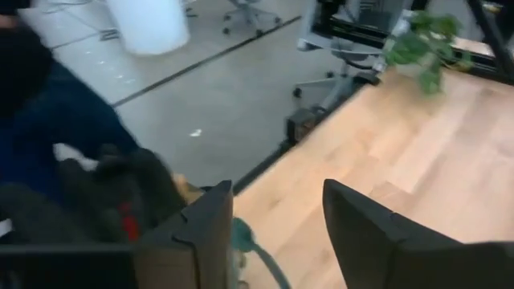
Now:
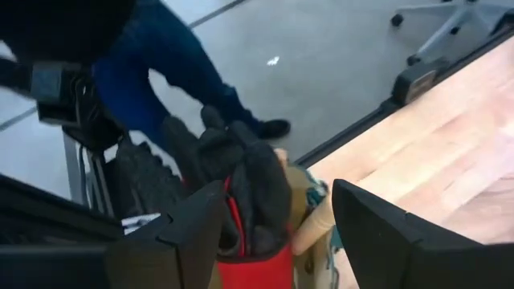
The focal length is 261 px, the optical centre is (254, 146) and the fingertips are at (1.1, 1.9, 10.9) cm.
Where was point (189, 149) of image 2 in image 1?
[84, 182]
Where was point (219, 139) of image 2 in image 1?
[112, 162]
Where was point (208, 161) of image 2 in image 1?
[104, 190]
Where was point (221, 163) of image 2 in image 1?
[117, 190]
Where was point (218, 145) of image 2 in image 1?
[113, 173]
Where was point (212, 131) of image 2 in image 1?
[109, 157]
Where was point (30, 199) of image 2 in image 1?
out of view
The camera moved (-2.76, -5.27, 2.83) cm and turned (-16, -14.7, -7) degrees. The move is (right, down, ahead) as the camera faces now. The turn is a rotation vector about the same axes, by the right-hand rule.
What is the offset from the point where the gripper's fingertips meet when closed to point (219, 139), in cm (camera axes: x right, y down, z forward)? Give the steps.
In image 1: (112, 162)
Lens distortion: small
Corrected for the turn = (112, 162) rotated by (16, 14.7, 7) degrees = (191, 77)
Shift in y = 77 - 139 = -62 px
Pixels from centre = 77 - 146 = -69 px
Depth = (focal length * move down - pixels from centre * move ahead) / shift = (261 * (-5.27) - (-69) * 2.83) / (-62) = (-1375.47 - (-195.27)) / (-62) = -1180.2 / (-62) = 19.0 cm
Right of the camera = (x - centre x) * depth / focal length = (219 - 254) * 19.0 / 261 = -2.5 cm
Down from the camera = (y - centre y) * depth / focal length = (139 - 146) * 19.0 / 261 = -0.5 cm
Offset = (right, down, depth) - fingertips = (-2.5, -0.5, 19.0) - (1.1, 1.9, 10.9) = (-3.6, -2.4, 8.1) cm
Would the fingertips close on that exact spot? no
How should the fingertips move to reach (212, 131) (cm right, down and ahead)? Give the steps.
In image 1: (109, 157)
Lens distortion: small
Corrected for the turn = (109, 157) rotated by (16, 14.7, 7) degrees = (188, 72)
Shift in y = 72 - 131 = -59 px
Pixels from centre = 72 - 146 = -74 px
Depth = (focal length * move down - pixels from centre * move ahead) / shift = (261 * (-5.27) - (-74) * 2.83) / (-59) = (-1375.47 - (-209.42)) / (-59) = -1166.05 / (-59) = 19.8 cm
Right of the camera = (x - centre x) * depth / focal length = (212 - 254) * 19.8 / 261 = -3.2 cm
Down from the camera = (y - centre y) * depth / focal length = (131 - 146) * 19.8 / 261 = -1.1 cm
Offset = (right, down, depth) - fingertips = (-3.2, -1.1, 19.8) - (1.1, 1.9, 10.9) = (-4.3, -3.0, 8.9) cm
Would the fingertips close on that exact spot? no
